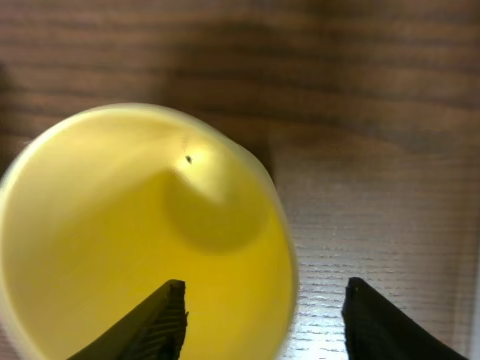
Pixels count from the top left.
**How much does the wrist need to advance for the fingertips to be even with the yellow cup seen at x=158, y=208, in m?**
around 0.055 m

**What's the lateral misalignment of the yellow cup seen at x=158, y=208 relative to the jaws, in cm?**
left by 4.4 cm

